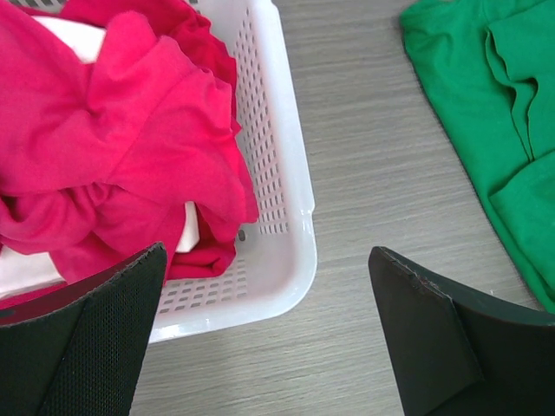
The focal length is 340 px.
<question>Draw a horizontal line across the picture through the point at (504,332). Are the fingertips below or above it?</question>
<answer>Above</answer>
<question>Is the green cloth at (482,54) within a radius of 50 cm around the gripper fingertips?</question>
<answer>Yes</answer>
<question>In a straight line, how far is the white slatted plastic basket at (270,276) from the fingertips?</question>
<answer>91 mm</answer>
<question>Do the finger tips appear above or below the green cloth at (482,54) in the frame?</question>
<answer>Below</answer>
